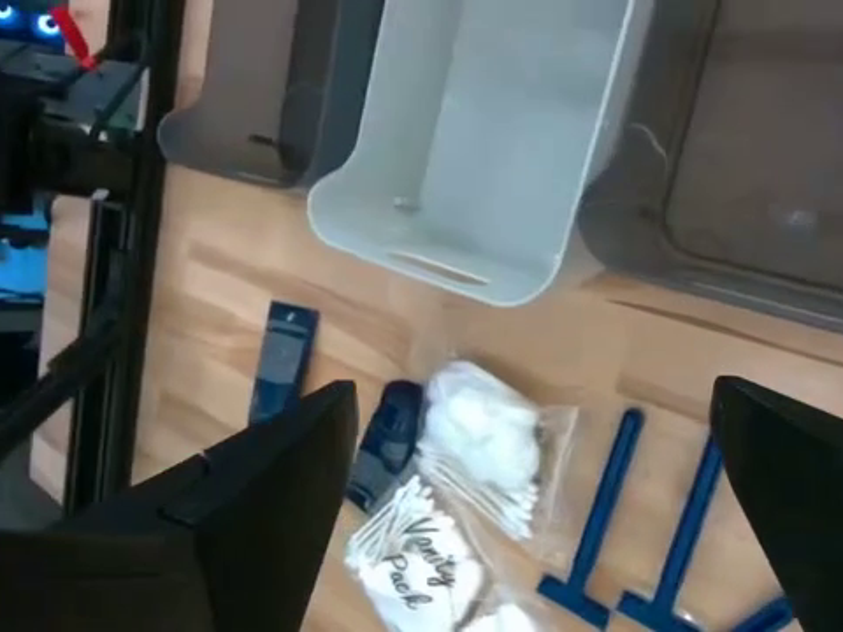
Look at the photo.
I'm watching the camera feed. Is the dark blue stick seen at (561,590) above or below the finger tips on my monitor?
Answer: below
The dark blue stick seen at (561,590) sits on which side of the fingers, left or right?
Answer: right
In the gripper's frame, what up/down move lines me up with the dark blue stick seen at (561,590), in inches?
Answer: down by 7.3 inches
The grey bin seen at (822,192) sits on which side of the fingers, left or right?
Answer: right
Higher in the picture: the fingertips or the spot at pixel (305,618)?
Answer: the fingertips
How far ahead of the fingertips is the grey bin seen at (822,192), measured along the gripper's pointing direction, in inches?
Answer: 5.7 inches
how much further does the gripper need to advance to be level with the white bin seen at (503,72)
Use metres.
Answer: 0.240 metres
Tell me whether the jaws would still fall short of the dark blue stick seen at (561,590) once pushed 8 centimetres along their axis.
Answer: yes
